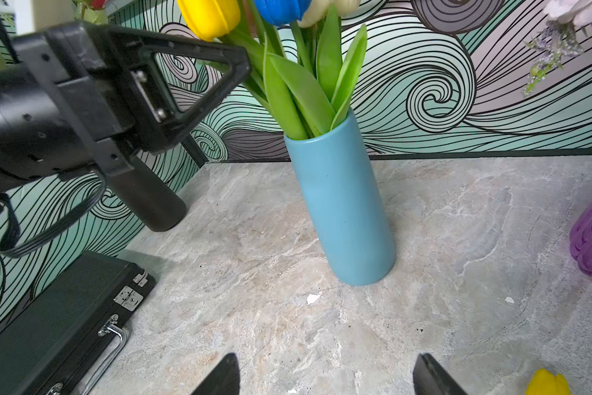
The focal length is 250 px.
(1) Reading the scene right to left like a line of text, which comes first, the blue vase at (333, 167) or the yellow tulip at (211, 16)?
Solution: the blue vase
(2) A gripper starting at the camera moves straight at a fixed speed. Which of the yellow tulip at (211, 16) or the blue vase at (333, 167) takes less time to reach?
Solution: the yellow tulip
(3) Pick the item nearer the photo's left edge: the yellow tulip at (211, 16) or the blue vase at (333, 167)?
Solution: the yellow tulip
